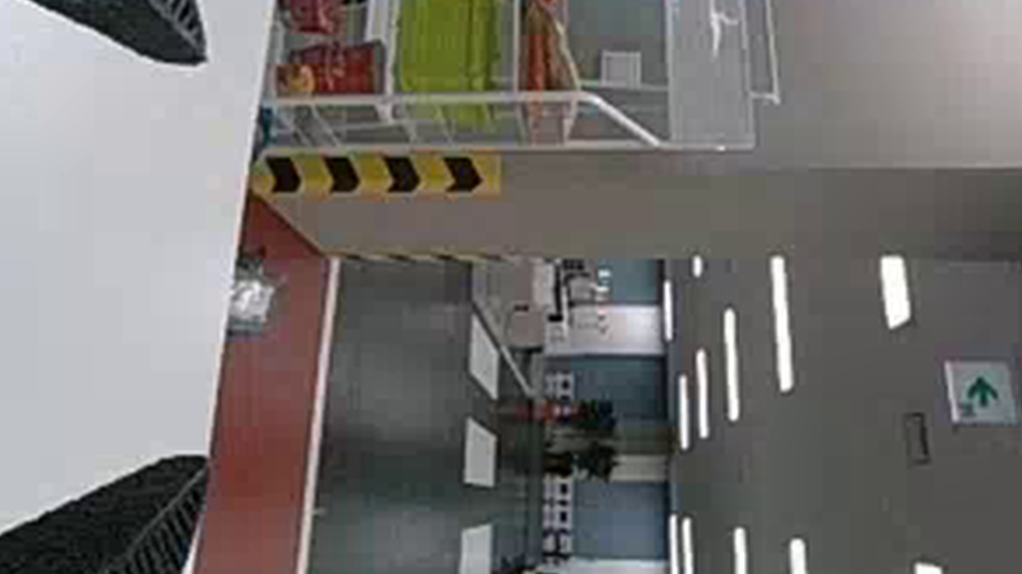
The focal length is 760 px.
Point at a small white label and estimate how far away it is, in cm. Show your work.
Position in the image: (981, 386)
Edge pixels: (950, 393), (1013, 393)
Span in pixels = 1013 - 950 = 63 px
Real span ≈ 23.0 cm
Depth = focal length · real span / span in pixels = 760 · 23.0 / 63 = 277.5 cm
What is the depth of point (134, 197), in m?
0.455
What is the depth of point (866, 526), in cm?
464.3
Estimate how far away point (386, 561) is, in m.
4.276
